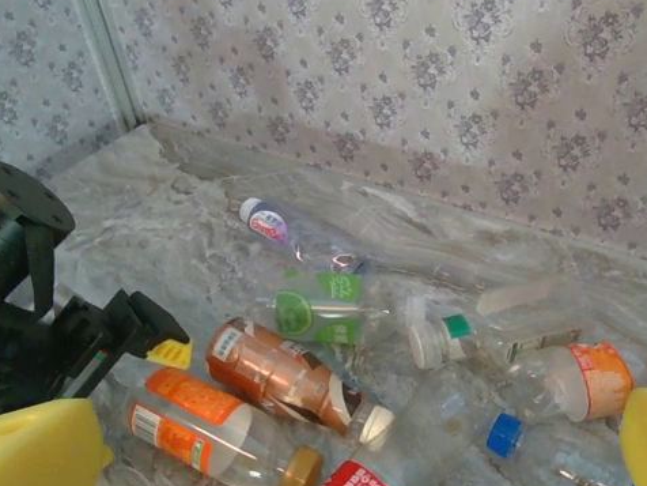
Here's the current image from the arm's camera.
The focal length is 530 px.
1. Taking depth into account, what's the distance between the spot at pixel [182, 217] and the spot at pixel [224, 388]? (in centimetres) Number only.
28.1
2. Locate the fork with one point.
not in the image
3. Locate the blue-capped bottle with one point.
[503, 437]
